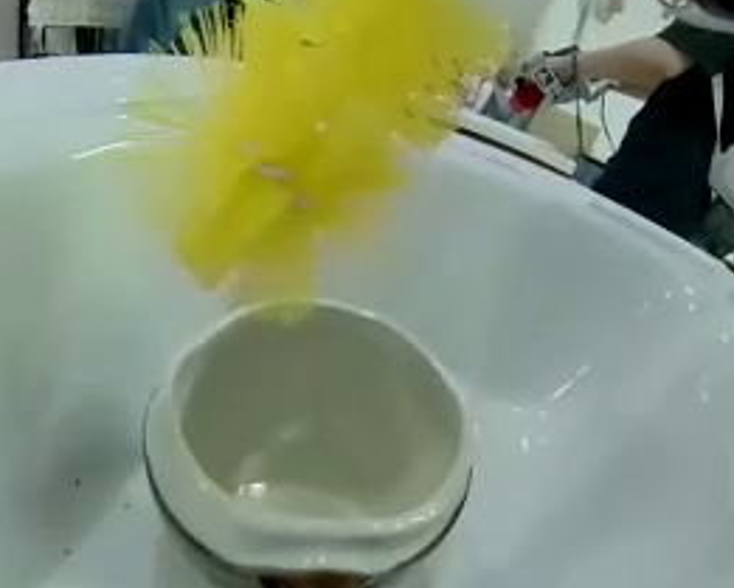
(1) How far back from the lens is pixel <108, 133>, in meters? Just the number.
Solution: 0.137
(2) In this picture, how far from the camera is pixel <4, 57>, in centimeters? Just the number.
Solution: 146.5
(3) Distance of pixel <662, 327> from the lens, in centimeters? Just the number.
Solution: 21.9
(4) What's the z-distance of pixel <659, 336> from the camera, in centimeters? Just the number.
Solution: 21.8
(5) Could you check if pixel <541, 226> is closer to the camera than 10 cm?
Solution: no
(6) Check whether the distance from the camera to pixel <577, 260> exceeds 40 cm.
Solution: no
